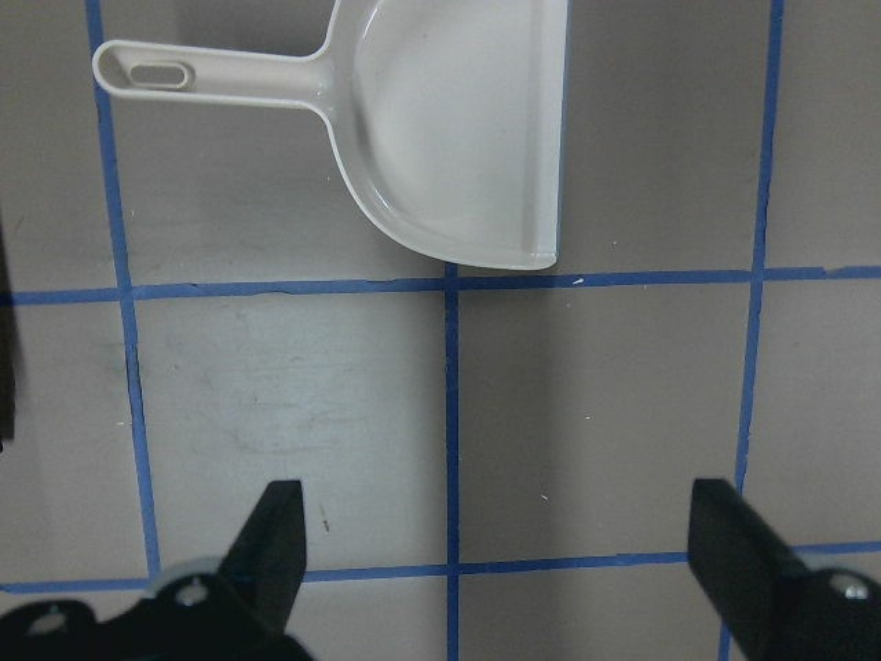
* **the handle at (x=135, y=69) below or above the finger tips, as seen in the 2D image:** Above
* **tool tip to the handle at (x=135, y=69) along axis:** 22.8 cm
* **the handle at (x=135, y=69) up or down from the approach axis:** Up
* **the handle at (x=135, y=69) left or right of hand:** Left
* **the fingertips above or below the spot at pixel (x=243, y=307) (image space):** Below
